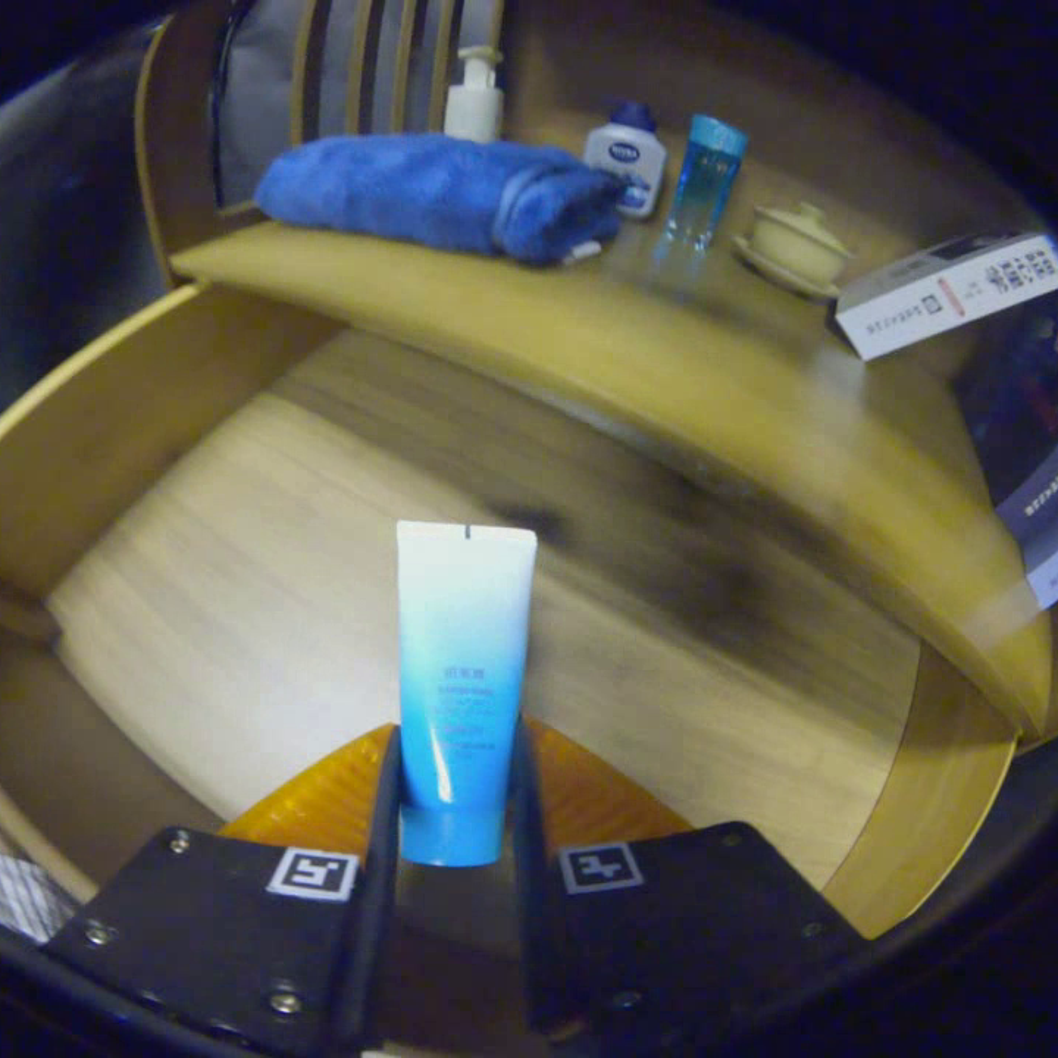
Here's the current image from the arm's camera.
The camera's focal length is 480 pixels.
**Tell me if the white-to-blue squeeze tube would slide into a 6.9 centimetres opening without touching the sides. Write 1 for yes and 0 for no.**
1

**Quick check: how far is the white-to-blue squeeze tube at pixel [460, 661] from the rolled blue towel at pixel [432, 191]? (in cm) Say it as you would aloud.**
Nineteen centimetres.

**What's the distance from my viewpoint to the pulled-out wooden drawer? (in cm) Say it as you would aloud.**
Nineteen centimetres.

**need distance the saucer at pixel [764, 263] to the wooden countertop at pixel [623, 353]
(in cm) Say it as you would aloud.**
Twenty-one centimetres.

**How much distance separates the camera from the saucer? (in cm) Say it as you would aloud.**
Twenty centimetres.

